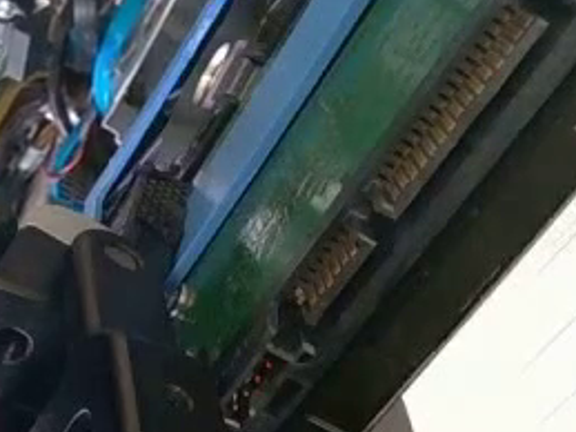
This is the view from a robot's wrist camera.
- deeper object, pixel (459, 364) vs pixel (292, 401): pixel (459, 364)
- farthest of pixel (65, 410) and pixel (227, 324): pixel (227, 324)
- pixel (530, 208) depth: 0.098 m
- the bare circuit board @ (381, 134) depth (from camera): 0.104 m
